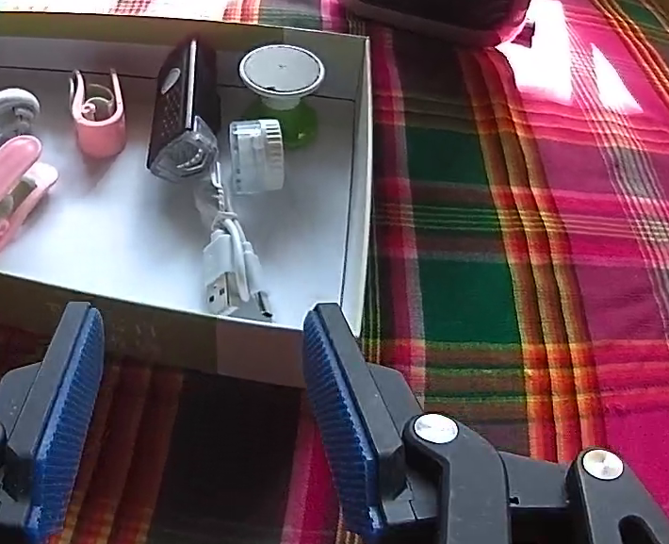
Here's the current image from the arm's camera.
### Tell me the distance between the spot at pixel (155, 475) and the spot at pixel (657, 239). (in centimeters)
22.5

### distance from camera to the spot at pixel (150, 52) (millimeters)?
244

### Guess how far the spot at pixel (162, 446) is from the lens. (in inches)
6.4

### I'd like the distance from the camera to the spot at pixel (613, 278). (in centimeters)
22.1

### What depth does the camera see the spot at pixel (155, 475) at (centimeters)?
15.6

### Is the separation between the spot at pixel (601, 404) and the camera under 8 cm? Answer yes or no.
no

